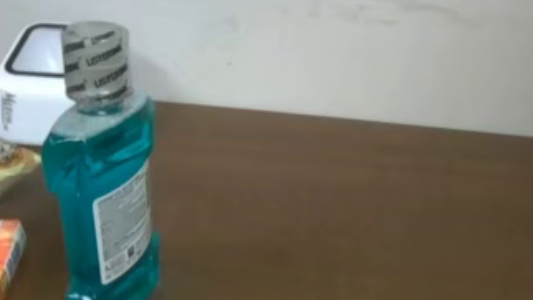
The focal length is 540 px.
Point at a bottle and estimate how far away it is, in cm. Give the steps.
Position in the image: (98, 145)
Edges: (45, 180), (148, 176)
Size in pixels = √((148 - 45)² + (180 - 176)²) = 103 px
Physical size ≈ 5.4 cm
Distance = focal length × physical size / size in pixels = 540 × 5.4 / 103 = 28.3 cm
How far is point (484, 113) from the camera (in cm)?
61.2
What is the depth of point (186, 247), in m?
0.398
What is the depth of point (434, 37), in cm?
57.5
